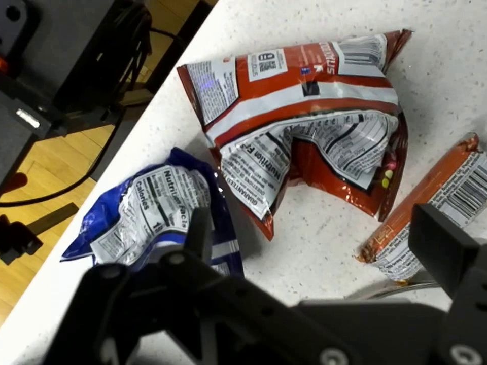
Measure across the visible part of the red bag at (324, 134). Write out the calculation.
Physical span ≈ 12.2 cm
Edges: (213, 153), (404, 122)
Span in pixels = √((404 − 213)² + (153 − 122)²) = 193 px
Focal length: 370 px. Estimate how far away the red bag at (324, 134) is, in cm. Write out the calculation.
Distance = focal length × physical span ÷ span in pixels = 370 × 12.2 ÷ 193 = 23.4 cm
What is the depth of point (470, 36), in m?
0.252
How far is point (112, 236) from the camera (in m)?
0.270
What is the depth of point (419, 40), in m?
0.256
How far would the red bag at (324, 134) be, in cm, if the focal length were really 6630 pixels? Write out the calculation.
Distance = focal length × physical span ÷ span in pixels = 6630 × 12.2 ÷ 193 = 419.1 cm
